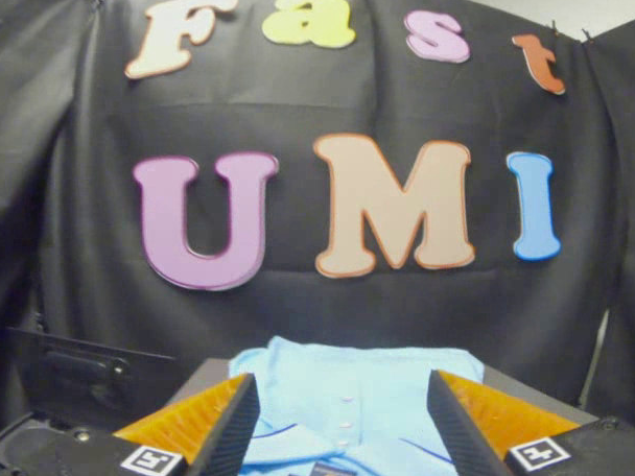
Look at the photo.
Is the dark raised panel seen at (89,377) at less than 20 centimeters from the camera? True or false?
false
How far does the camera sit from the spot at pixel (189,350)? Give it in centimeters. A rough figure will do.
61 centimeters
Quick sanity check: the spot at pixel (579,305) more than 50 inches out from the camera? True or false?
false
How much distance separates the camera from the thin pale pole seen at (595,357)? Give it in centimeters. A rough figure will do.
74 centimeters
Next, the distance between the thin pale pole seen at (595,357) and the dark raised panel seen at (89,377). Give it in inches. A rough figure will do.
50 inches
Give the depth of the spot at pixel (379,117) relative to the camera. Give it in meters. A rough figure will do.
0.65 meters
